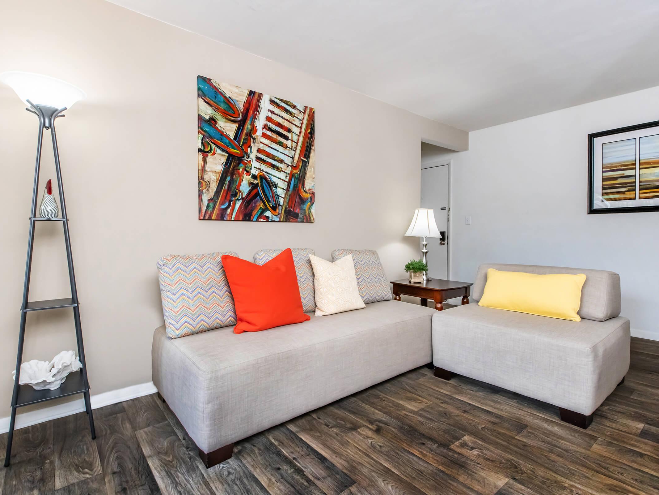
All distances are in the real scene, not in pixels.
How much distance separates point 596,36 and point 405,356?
8.29ft

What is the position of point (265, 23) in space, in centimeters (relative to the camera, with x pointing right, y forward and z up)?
(-41, 235, 143)

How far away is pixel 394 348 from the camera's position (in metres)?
2.39

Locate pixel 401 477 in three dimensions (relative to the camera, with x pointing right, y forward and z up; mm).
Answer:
(297, 1495, -942)

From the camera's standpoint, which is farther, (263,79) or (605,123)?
(605,123)

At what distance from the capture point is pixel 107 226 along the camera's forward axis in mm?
2159

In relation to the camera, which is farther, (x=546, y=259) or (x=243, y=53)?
(x=546, y=259)

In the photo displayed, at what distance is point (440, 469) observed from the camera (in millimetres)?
1543

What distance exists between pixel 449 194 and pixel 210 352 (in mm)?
4151

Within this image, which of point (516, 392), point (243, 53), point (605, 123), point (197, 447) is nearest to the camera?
point (197, 447)

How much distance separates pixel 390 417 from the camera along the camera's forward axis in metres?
2.00

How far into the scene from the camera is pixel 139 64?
7.39ft

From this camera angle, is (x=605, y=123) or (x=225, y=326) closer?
(x=225, y=326)

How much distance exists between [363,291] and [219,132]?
5.28 feet

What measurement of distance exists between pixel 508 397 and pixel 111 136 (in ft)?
9.40

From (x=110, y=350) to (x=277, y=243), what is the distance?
132 cm

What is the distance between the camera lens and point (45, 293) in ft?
6.54

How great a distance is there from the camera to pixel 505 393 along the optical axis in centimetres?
230

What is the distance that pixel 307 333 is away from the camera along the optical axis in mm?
2086

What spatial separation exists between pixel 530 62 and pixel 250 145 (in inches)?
89.3

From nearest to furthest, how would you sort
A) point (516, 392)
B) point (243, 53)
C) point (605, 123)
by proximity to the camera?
1. point (516, 392)
2. point (243, 53)
3. point (605, 123)

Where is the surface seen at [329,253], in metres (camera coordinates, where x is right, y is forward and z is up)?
(0.00, 3.28, -0.05)

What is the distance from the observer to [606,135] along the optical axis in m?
3.65
